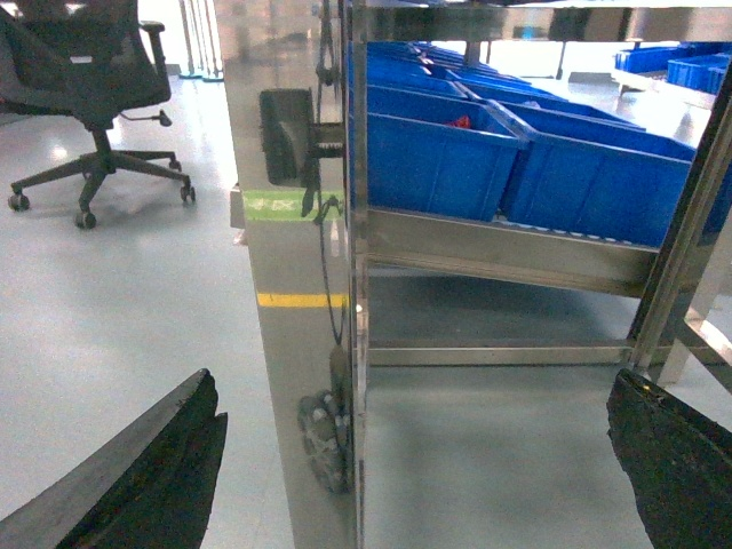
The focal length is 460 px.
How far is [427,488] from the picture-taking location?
73.2 centimetres

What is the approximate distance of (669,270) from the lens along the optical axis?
0.810 metres

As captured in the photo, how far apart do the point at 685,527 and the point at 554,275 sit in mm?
874

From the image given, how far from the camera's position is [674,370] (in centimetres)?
87.3

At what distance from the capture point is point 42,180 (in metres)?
1.720

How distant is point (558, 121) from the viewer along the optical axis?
111.7 centimetres

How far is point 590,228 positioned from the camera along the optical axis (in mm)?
909

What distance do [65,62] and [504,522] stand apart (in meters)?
1.676

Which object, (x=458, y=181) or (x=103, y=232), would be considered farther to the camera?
(x=103, y=232)

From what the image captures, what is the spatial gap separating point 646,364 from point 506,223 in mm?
391

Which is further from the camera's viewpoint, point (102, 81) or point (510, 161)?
point (102, 81)

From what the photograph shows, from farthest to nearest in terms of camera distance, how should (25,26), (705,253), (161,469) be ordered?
1. (25,26)
2. (705,253)
3. (161,469)

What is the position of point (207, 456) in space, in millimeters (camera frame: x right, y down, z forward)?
(-32, 34, 89)

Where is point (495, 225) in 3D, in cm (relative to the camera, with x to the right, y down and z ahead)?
(22.2, -10.9, 85.1)

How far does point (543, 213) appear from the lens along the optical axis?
2.894ft

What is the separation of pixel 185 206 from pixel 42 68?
59.2 centimetres

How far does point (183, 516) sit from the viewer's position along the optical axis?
3.23 inches
